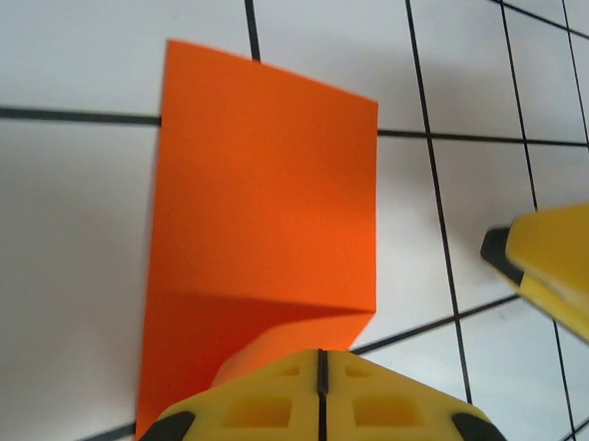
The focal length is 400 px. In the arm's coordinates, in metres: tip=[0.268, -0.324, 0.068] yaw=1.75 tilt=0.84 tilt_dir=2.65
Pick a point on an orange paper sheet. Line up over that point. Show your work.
Orange paper sheet: pixel (263, 268)
Where the gripper would land: (227, 342)
Offset right in the picture ~ 0.013 m
Offset up in the picture ~ 0.027 m
Picture right, in the arm's axes = (cos(yaw), sin(yaw)) = (cos(1.75), sin(1.75)) = (-0.178, 0.984)
Picture up, in the arm's axes = (-sin(yaw), cos(yaw)) = (-0.984, -0.178)
Move = offset right * picture right + offset up * picture up = 0.013 * (-0.178, 0.984) + 0.027 * (-0.984, -0.178) = (-0.029, 0.008) m
New position = tip + move = (0.268, -0.324) + (-0.029, 0.008) = (0.239, -0.316) m
Distance to move = sqrt((-0.029)**2 + 0.008**2) = 0.030 m
Lined up before moving (within 0.02 m)? 0.030 >= 0.02, so no
